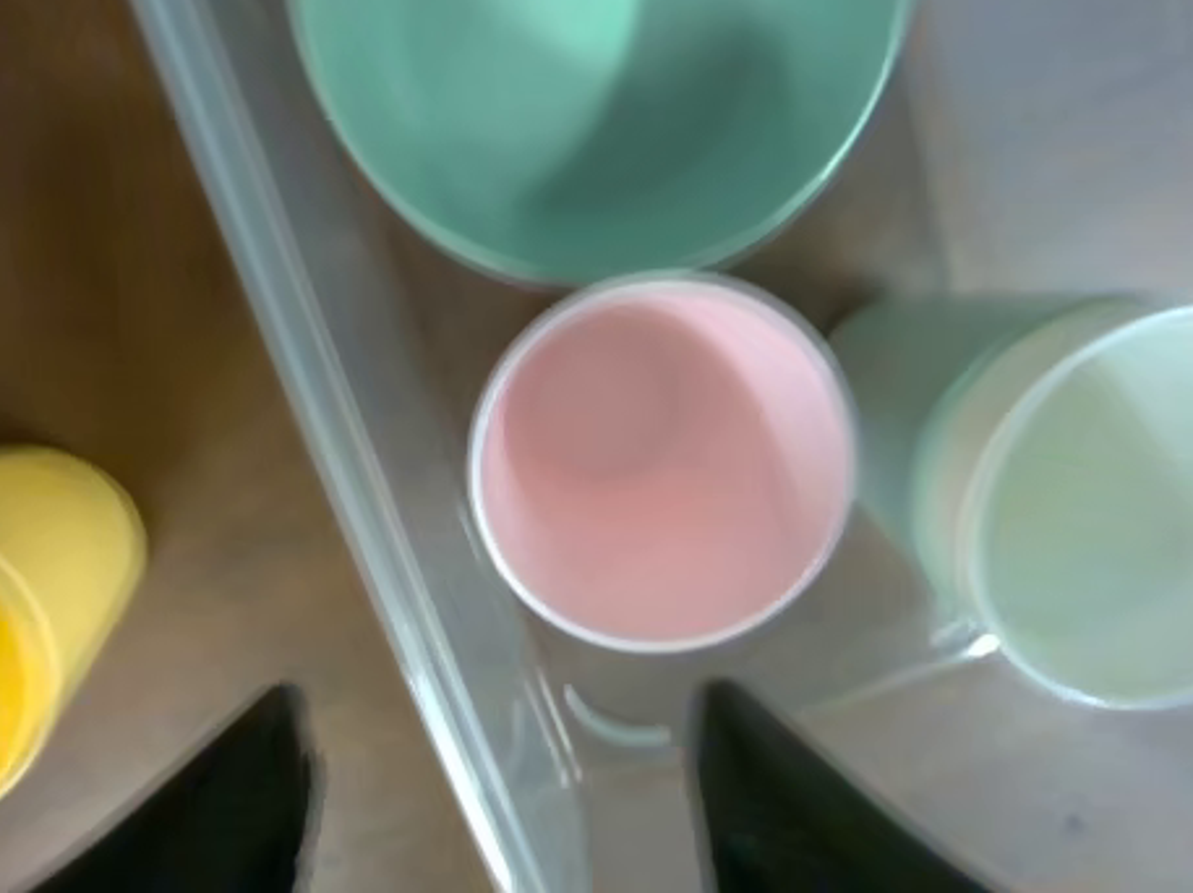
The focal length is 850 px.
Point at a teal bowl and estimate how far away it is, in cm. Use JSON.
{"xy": [599, 108], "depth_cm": 21.7}
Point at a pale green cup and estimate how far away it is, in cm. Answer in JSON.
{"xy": [1102, 434], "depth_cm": 15.7}
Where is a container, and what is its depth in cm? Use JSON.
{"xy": [1097, 152], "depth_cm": 24.7}
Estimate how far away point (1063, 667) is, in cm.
16.2
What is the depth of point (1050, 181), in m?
0.248
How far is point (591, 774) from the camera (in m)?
0.285
